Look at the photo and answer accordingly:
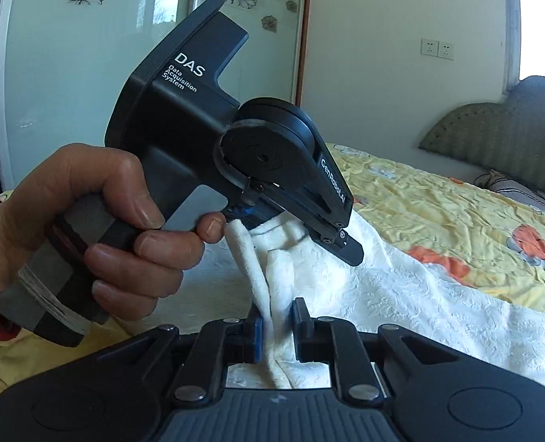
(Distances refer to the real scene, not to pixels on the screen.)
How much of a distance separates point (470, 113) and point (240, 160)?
56.36 inches

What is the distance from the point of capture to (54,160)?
101 mm

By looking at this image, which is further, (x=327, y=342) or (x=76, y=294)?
(x=76, y=294)

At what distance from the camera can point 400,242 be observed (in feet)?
1.063

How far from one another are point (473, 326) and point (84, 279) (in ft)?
0.754

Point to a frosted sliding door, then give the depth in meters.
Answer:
(82, 70), 0.691 meters

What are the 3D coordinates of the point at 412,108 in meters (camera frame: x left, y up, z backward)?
(-0.697, 0.573, -1.296)

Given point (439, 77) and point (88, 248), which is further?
point (439, 77)

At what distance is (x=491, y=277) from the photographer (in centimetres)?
26.0

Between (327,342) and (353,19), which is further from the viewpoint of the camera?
(353,19)

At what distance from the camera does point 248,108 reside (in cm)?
11.9

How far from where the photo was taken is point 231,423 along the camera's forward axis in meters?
0.046

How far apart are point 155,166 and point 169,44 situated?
0.058 m

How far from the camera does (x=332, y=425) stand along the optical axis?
0.146 feet

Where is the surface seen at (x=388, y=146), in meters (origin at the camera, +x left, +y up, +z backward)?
(-0.601, 0.393, -1.433)

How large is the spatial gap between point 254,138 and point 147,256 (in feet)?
0.225

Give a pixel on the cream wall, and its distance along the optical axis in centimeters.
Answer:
[380, 31], 124.2 centimeters

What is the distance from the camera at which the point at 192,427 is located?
0.044 metres

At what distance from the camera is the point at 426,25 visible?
3.598 ft
